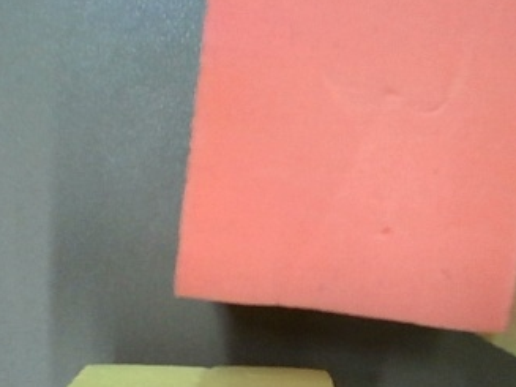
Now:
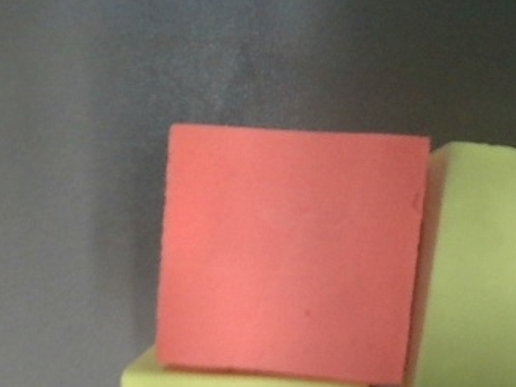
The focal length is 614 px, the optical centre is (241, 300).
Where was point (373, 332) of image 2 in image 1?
[473, 259]
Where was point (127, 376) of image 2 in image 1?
moved
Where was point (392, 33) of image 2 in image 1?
out of view
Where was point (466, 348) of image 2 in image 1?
out of view
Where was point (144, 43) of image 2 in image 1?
out of view
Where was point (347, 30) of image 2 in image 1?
out of view
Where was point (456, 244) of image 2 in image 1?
out of view
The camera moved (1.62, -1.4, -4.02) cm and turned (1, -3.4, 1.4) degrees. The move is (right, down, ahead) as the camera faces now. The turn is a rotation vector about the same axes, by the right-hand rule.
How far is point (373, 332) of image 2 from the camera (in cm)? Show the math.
In image 1: (473, 259)
Lens distortion: small
Without the rotation = (473, 259) rotated by (-1, 3.4, -1.4) degrees = (514, 263)
Shift in x = 514 − 373 = 141 px
Pixels from centre = 514 − 241 = 273 px
Depth = (focal length × move right − pixels from centre × move ahead) / shift = (614 × 1.62 − 273 × (-4.02)) / 141 = (994.68 − (-1097.46)) / 141 = 2092.14 / 141 = 14.8 cm
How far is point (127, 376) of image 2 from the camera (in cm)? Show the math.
In image 1: it moved, so can't triangulate
Depth by eye ≈ 15.4 cm
